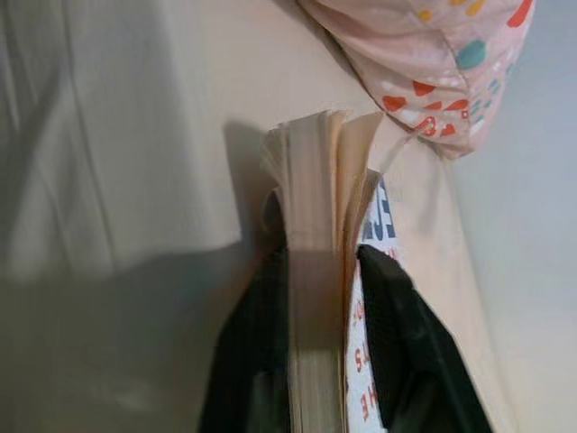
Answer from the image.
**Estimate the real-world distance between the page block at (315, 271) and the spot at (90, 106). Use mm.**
86

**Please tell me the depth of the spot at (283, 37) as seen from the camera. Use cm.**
23.6

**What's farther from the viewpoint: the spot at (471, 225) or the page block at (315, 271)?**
spot at (471, 225)

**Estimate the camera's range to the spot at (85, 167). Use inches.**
4.4

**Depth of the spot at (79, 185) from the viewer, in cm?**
11.0

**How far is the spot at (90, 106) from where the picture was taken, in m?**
0.113

